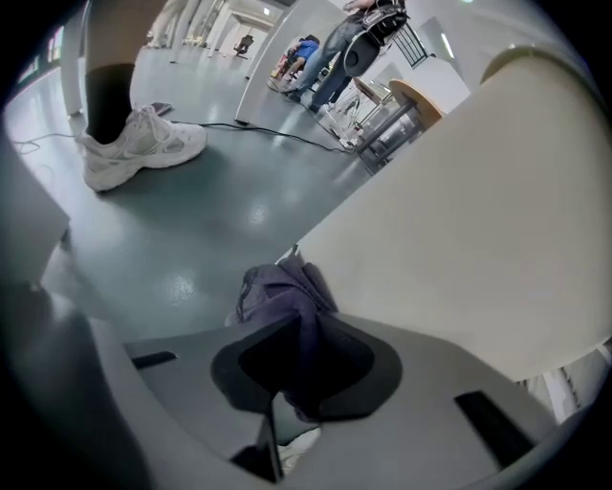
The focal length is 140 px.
depth of pixel (333, 119) = 1618 mm.
camera-to-pixel (295, 210) distance = 388 mm.
more distant of pixel (297, 211) / pixel (216, 312) = Pixel (297, 211).
camera range to pixel (411, 136) = 1199 mm.
depth reading for pixel (202, 187) = 254 mm.
straight-line distance pixel (295, 210) to pixel (411, 136) = 1820 mm.
pixel (200, 303) z distance from camera = 180 mm.
